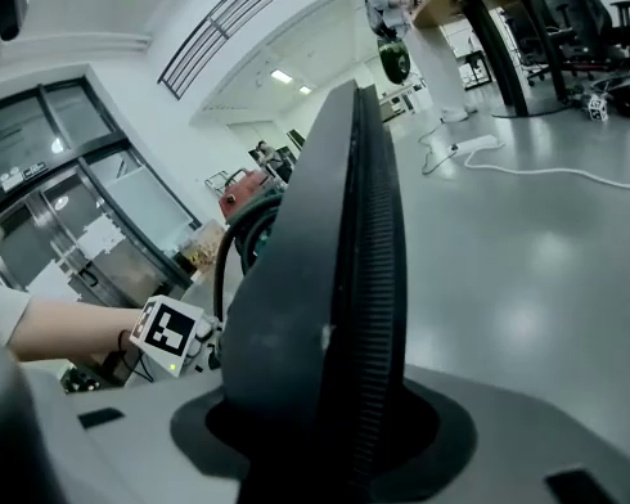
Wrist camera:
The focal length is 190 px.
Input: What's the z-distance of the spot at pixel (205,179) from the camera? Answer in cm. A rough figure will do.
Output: The depth is 312 cm.
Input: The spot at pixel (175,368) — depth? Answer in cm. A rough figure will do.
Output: 18 cm.
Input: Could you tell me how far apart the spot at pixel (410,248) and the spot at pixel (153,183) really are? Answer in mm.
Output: Best guess: 3751 mm.
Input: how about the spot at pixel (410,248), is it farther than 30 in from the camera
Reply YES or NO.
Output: NO
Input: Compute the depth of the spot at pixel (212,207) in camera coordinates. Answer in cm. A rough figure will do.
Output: I'd estimate 307 cm.
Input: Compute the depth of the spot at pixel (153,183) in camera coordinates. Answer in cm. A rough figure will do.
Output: It's about 259 cm away.
